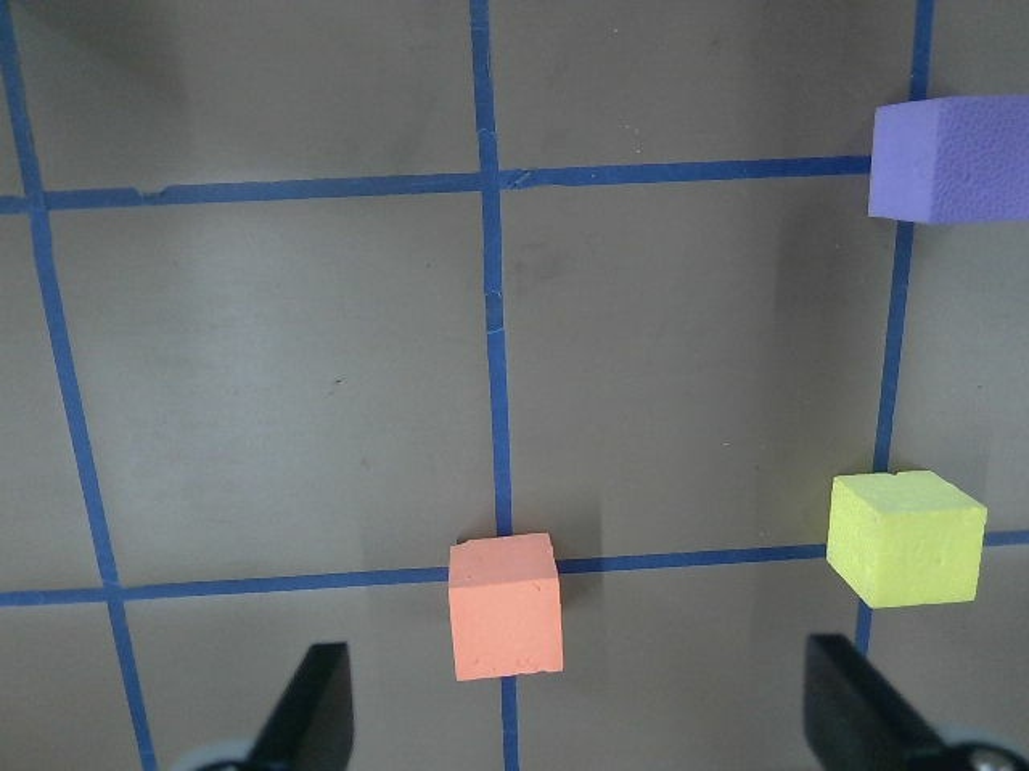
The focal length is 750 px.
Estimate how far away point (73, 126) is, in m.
0.391
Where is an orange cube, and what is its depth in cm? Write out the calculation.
Location: (505, 595)
Endpoints: (498, 539), (511, 673)
Apparent span = √((511 − 498)² + (673 − 539)²) = 135 px
Physical span ≈ 7.6 cm
Depth = focal length × physical span ÷ apparent span = 750 × 7.6 ÷ 135 = 42.2 cm
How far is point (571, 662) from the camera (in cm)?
49.2
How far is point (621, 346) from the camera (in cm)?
43.7
